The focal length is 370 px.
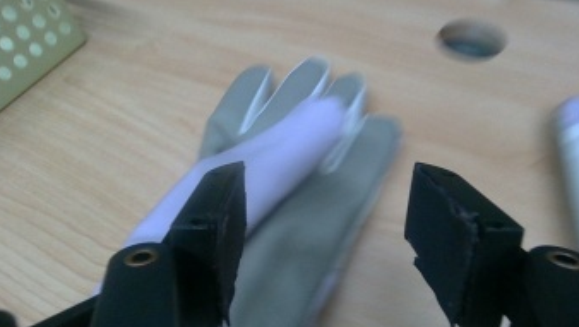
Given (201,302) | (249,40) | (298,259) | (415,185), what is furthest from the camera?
(249,40)

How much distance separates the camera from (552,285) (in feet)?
0.198

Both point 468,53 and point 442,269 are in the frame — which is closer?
point 442,269

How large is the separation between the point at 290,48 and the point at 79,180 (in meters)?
0.183

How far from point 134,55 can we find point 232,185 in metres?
0.268

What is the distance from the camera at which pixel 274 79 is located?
0.929ft

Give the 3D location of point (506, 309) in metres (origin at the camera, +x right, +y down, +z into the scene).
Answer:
(0.044, 0.029, 0.073)

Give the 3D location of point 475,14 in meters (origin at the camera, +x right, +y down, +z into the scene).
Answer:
(0.154, -0.124, 0.312)

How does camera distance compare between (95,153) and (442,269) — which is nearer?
(442,269)

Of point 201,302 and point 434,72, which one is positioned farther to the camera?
point 434,72

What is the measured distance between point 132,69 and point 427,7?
0.828 ft

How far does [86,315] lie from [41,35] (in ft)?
0.990

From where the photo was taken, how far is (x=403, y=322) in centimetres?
17.4

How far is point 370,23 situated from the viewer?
31.6 centimetres

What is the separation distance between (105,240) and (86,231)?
0.047ft

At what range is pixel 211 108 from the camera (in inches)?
10.60

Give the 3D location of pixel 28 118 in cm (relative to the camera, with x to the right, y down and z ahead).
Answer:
(-19.5, -3.3, 27.7)

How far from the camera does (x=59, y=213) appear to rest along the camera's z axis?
226 mm

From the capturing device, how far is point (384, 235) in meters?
0.201

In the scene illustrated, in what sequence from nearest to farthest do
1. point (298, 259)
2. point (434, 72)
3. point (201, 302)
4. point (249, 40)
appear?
point (201, 302) → point (298, 259) → point (434, 72) → point (249, 40)

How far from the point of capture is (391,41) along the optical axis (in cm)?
29.8

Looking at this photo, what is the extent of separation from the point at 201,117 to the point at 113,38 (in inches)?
5.32

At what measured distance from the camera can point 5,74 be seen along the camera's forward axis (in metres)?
0.277
